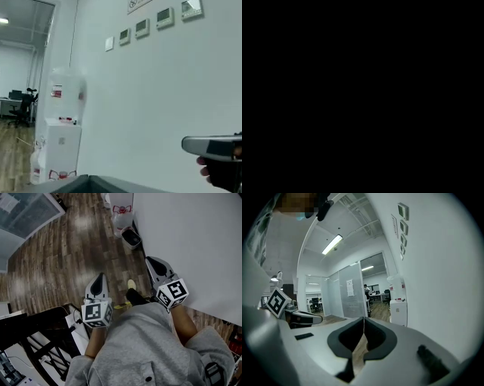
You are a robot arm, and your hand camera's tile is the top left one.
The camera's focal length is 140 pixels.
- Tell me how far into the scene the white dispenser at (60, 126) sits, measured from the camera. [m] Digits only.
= 0.96
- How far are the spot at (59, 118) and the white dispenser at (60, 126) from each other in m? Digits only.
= 0.08
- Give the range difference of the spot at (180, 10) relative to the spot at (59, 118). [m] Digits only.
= -0.48
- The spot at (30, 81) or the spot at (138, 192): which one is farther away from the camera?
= spot at (30, 81)
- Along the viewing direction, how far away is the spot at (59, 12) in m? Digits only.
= 1.58
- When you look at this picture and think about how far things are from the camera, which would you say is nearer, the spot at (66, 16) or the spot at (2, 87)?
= spot at (66, 16)
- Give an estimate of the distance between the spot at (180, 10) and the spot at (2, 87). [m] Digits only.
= 4.83
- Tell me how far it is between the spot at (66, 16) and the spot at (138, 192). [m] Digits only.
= 2.08
